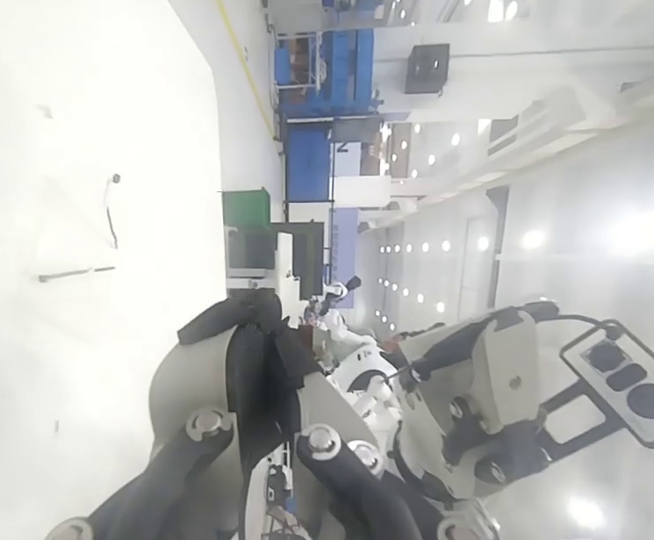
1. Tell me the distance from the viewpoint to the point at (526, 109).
approx. 590.3cm
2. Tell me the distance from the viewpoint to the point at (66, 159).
approx. 27.6cm
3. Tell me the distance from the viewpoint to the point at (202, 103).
approx. 61.7cm
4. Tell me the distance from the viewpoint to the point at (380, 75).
approx. 584.7cm
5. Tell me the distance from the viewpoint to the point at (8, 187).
approx. 21.5cm
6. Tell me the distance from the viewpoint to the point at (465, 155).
approx. 697.4cm
